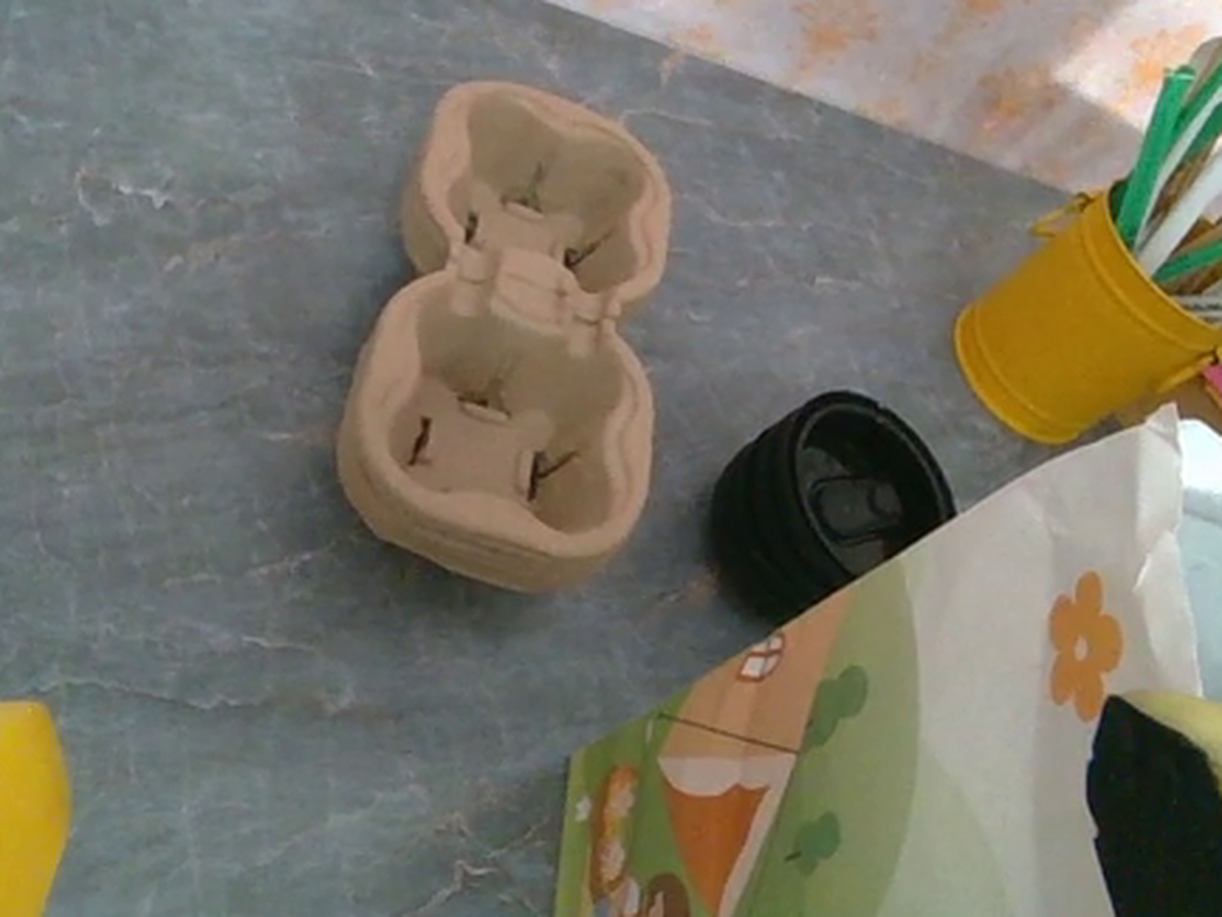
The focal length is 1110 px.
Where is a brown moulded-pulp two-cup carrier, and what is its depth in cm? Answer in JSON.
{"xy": [498, 413], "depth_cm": 42.9}
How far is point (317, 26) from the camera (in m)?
0.548
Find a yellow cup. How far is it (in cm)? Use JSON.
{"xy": [1073, 339], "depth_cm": 55.4}
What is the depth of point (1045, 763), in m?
0.198
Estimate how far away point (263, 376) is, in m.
0.431
